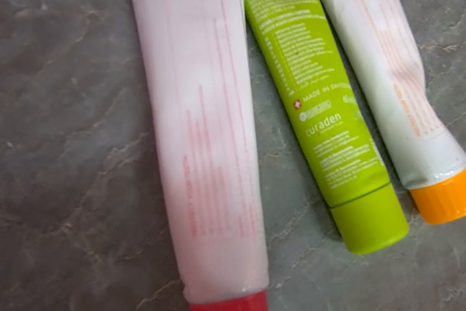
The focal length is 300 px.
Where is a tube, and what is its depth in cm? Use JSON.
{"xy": [284, 9], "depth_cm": 13.7}
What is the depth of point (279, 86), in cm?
13.8
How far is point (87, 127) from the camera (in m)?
0.11
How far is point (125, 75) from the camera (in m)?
0.12
